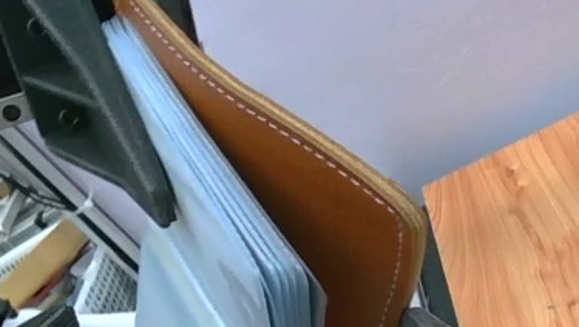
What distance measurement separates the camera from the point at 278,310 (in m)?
0.128

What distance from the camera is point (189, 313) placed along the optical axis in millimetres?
181

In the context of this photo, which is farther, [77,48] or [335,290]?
[77,48]

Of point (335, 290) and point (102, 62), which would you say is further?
point (102, 62)

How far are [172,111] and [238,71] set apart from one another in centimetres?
51.9

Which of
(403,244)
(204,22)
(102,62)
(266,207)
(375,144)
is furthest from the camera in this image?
(375,144)

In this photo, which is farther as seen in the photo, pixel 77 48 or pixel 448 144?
pixel 448 144

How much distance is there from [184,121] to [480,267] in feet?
1.564

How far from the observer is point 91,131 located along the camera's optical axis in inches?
7.90

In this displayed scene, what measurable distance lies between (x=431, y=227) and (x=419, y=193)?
3.82 inches

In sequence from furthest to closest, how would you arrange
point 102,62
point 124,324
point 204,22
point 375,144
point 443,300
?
point 375,144 > point 204,22 > point 443,300 > point 124,324 > point 102,62

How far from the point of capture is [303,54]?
65.8 centimetres

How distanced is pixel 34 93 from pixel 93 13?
44mm

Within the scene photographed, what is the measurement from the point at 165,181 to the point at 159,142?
0.034 feet

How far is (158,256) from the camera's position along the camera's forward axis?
0.635ft

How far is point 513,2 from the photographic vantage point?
63.4 cm

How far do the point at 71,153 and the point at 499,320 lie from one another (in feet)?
1.372

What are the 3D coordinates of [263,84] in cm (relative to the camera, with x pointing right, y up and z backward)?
(-2.7, 7.8, -67.4)

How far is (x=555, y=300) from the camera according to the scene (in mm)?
510

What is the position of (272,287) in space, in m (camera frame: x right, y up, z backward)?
(-0.003, -0.024, -0.125)

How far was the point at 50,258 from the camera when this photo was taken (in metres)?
0.846

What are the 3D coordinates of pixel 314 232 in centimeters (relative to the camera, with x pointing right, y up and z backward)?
(0.5, -1.4, -13.1)

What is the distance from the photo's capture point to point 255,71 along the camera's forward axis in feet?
2.190
